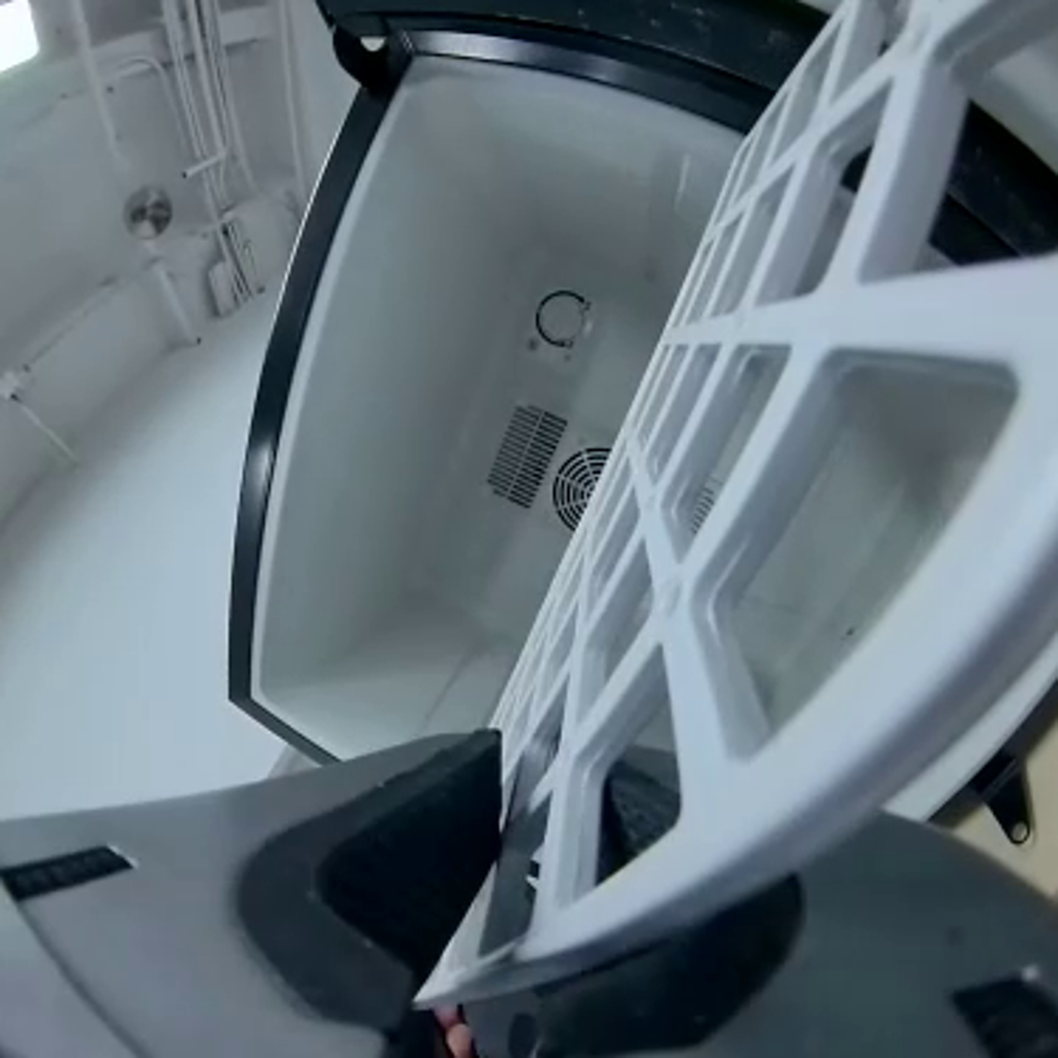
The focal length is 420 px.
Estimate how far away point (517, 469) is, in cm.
38.3
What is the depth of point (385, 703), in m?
0.298
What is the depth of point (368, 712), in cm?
28.4
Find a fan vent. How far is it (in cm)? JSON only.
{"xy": [576, 475], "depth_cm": 36.3}
